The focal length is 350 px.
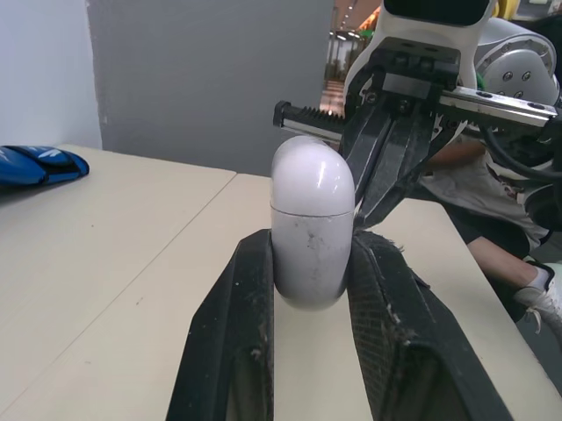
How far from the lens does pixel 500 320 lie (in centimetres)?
33.7

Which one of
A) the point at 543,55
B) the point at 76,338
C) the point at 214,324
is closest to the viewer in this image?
the point at 214,324

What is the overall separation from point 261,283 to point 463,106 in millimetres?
116

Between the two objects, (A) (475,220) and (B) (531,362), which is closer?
(B) (531,362)

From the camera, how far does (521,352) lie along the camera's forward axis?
303mm

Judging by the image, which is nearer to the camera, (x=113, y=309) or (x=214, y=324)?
(x=214, y=324)

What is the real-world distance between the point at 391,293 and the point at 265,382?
0.092ft

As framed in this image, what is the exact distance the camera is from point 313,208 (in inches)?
3.07

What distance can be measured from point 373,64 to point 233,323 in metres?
0.121

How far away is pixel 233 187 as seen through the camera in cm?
60.2

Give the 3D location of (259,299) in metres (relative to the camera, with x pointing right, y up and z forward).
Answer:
(-0.004, -0.017, 0.066)

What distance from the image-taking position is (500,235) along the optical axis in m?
0.923

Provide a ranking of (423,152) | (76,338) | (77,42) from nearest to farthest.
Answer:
(423,152) → (76,338) → (77,42)

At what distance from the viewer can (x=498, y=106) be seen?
13.5cm

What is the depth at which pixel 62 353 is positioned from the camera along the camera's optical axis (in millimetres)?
268

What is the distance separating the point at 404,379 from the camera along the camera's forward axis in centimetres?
6.1

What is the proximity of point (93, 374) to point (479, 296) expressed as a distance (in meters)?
0.373

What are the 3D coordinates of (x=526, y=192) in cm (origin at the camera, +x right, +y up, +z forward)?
(16.6, 1.4, 23.3)

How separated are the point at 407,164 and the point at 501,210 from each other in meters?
0.958

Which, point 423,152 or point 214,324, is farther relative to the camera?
point 423,152

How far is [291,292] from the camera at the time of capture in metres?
0.084

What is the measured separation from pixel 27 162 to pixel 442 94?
599 millimetres

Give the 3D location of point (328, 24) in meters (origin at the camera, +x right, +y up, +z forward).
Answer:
(0.099, 0.394, 0.722)
